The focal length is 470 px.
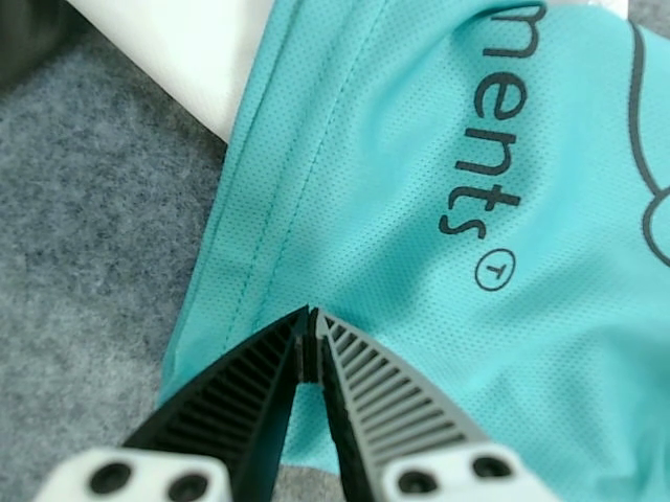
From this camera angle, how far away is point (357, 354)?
10.6 cm

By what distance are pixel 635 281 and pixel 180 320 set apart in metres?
0.13

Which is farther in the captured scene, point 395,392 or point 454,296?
point 454,296

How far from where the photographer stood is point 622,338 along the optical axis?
13.5 cm

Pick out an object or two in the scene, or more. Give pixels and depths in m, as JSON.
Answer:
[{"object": "white shirt", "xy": [179, 47], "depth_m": 0.121}]

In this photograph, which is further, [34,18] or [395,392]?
[34,18]

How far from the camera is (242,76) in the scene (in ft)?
0.40

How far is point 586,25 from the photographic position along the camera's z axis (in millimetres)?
124

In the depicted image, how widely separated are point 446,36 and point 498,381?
0.309 feet

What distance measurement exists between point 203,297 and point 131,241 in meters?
0.03

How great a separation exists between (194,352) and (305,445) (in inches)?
1.56

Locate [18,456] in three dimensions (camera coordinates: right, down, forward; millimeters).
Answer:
(-86, 58, 132)

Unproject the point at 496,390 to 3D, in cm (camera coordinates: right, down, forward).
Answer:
(4.8, 4.1, 13.6)

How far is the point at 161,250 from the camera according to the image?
132 millimetres

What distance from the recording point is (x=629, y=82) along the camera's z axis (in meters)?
0.12

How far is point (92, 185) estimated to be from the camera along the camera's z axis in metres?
0.13

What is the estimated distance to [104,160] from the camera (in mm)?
130

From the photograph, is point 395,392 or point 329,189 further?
point 329,189
